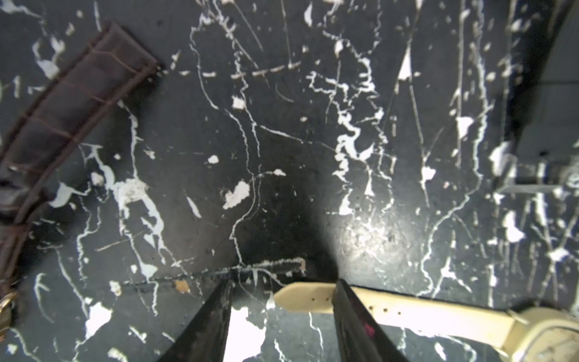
- What depth does the camera see pixel [355, 214] at? Tell me briefly.
- Somewhere near 3.4in.
- Which one is more distant from the lens: pixel [210, 101] or pixel [75, 338]? Answer in a sentence.
- That's pixel [75, 338].
- need distance pixel [475, 15] to pixel [483, 101]
Tell me briefly.
- Somewhere around 1.1in.
- Tell me which of pixel [483, 101] and pixel [78, 258] is more distant from the lens. Tell me briefly.
- Pixel [78, 258].
- Give me the range from the camera to pixel [475, 15]. Tell me briefly.
- Close to 2.8in.
- Quick one: depth of pixel [64, 233]? Answer in a sentence.
- Pixel [64, 233] sits about 3.7in away.
- Measure pixel [75, 338] to pixel [78, 258], straight line. Tell me briefly.
- 1.8in
